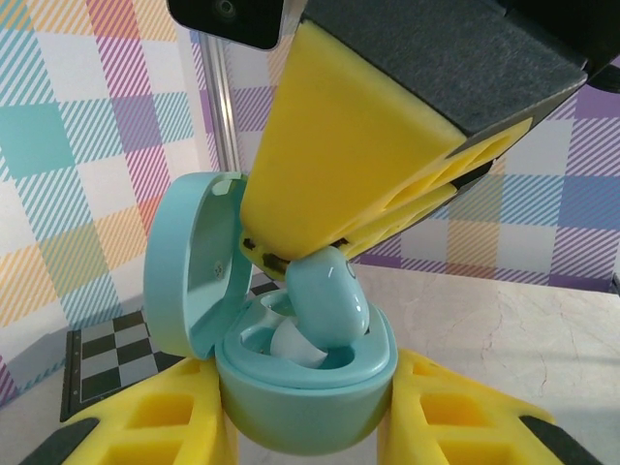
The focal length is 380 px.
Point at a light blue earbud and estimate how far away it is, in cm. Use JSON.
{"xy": [330, 305], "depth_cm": 7.7}
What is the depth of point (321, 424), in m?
0.075
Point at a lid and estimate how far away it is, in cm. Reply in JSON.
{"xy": [197, 268], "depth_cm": 9.1}
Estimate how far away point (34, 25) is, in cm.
49.4
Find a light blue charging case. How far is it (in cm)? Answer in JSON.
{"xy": [297, 411], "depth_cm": 7.4}
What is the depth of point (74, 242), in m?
0.563
